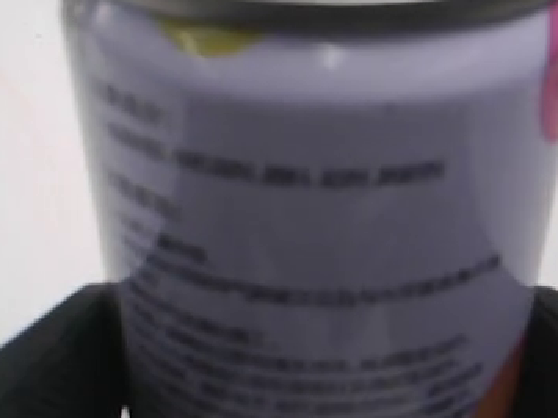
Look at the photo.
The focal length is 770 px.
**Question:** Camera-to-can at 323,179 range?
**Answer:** 7.9 cm

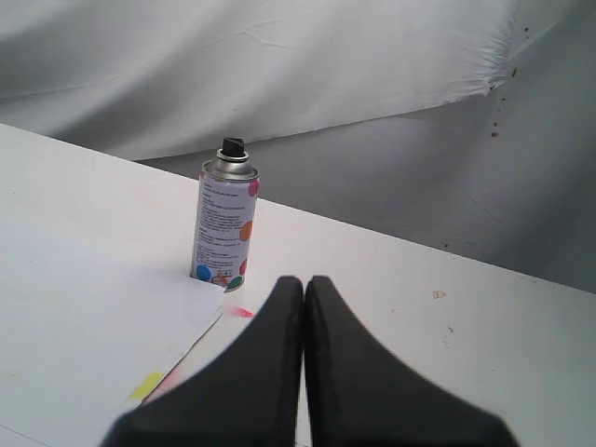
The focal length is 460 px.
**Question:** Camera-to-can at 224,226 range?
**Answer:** 45.9 cm

